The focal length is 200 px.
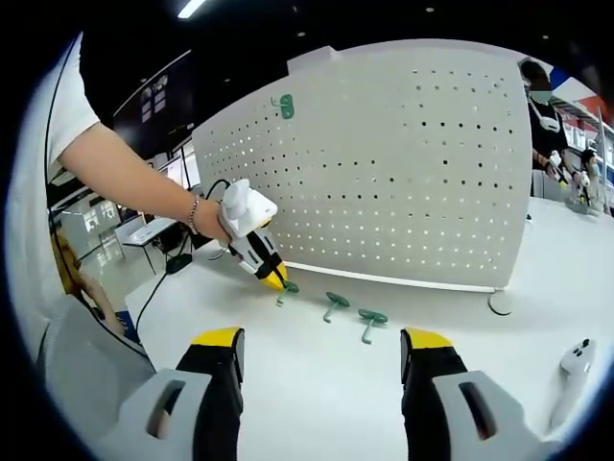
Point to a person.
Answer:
[544,106]

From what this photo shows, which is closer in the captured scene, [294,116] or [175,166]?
[294,116]

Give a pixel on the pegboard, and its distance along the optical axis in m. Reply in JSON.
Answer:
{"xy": [403, 164], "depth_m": 0.249}

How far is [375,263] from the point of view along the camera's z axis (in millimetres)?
339

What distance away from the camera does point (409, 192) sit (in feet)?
0.86

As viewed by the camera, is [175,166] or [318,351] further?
[175,166]

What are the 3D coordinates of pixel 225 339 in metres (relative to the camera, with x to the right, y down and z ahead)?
(-0.047, 0.053, 0.086)

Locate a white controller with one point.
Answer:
[572,361]

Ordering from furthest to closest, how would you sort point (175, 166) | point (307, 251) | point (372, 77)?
point (175, 166), point (307, 251), point (372, 77)

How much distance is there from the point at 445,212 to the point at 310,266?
27.8 cm

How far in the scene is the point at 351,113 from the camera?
24.9 centimetres

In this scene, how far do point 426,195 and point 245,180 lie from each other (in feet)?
0.85

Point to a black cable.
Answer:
(153, 293)

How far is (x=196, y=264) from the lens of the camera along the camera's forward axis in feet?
1.70

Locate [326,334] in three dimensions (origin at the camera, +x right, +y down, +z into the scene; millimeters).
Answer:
(11, 137, 259)

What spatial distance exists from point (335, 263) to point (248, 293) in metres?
0.18

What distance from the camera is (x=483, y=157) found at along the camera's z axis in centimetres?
18.5

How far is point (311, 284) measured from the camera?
372mm

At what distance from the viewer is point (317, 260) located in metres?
0.40

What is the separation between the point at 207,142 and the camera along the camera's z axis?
0.42 meters

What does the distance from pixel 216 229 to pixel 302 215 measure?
156mm
